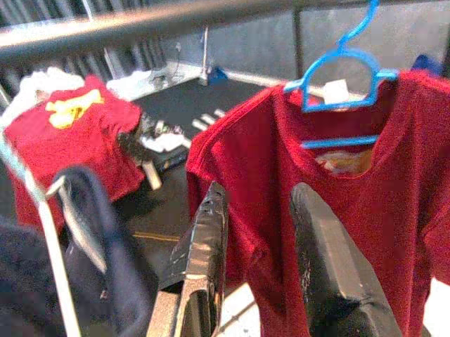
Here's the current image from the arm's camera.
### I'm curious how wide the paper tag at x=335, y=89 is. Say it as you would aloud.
Three centimetres

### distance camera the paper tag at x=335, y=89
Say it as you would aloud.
Thirty-five centimetres

